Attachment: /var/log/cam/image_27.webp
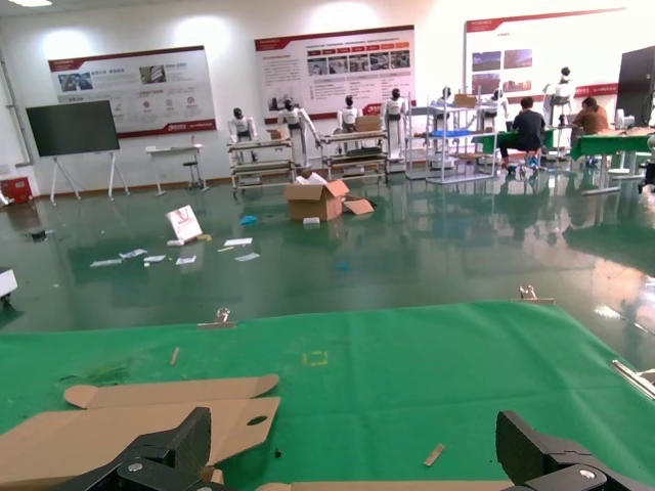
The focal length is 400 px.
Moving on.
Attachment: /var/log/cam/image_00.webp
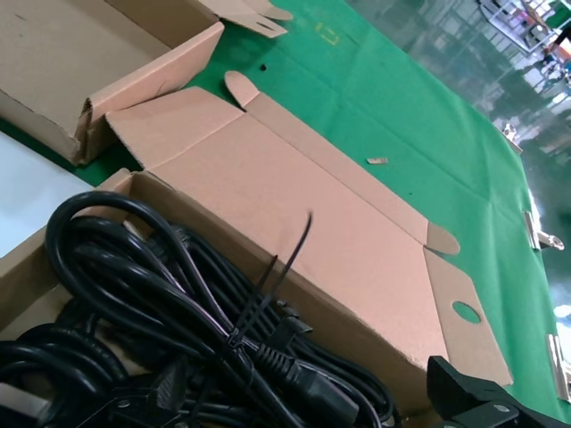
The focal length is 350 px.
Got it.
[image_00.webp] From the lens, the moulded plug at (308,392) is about 17 cm away.
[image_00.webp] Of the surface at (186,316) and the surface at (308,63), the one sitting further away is the surface at (308,63).
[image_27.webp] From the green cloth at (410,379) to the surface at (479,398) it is 10 cm.
